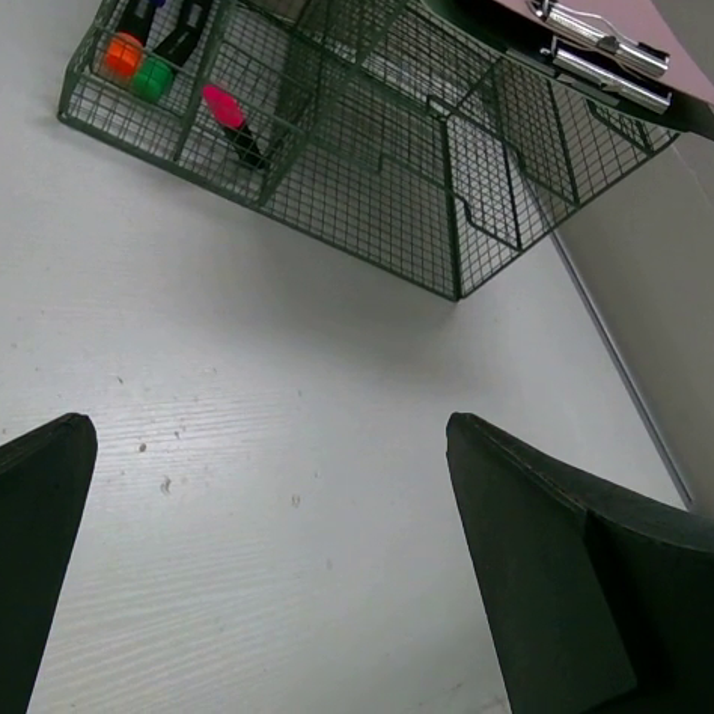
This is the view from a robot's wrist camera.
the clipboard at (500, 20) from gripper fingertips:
31.5 cm
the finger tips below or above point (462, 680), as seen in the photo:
above
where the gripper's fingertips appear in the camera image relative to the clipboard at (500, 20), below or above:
below
